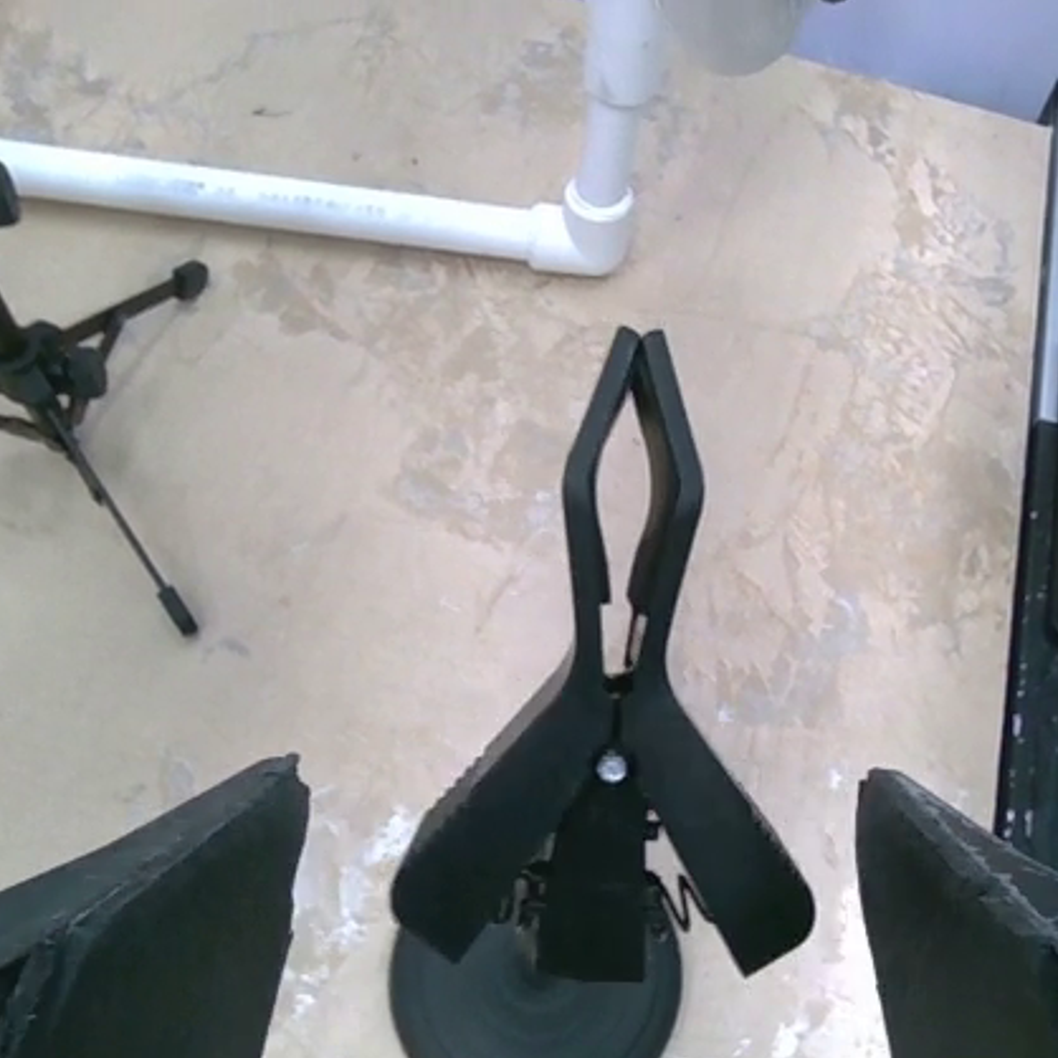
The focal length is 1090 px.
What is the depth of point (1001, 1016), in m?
0.090
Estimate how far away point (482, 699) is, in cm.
46.2
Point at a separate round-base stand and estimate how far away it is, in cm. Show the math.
Position in the image: (530, 1044)
Edges: (394, 1019), (670, 1039)
Size in the image = sqrt((670 - 394)^2 + (1039 - 1019)^2) = 277 px
Physical size: about 10.0 cm
Distance = focal length * physical size / size in the image = 1090 * 10.0 / 277 = 39.4 cm
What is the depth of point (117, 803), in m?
0.424
